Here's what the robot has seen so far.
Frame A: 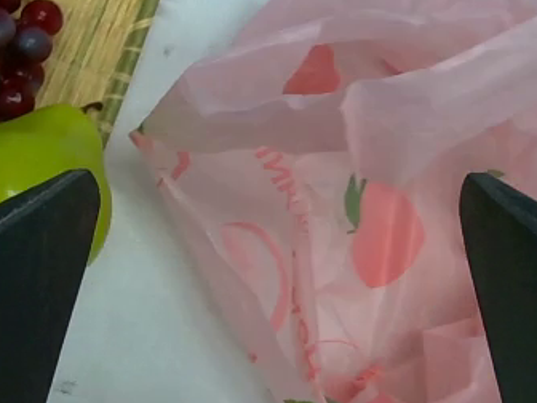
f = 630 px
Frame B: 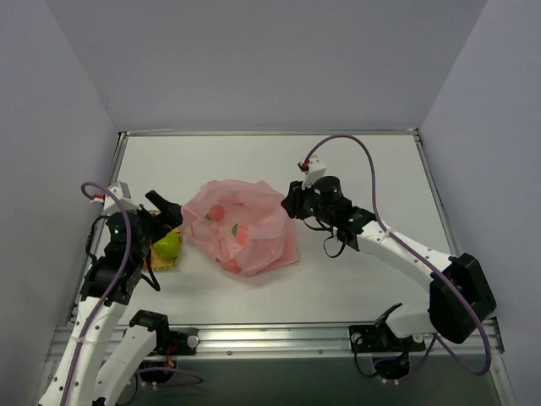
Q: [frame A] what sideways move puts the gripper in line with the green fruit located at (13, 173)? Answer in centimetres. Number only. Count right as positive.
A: -11.4
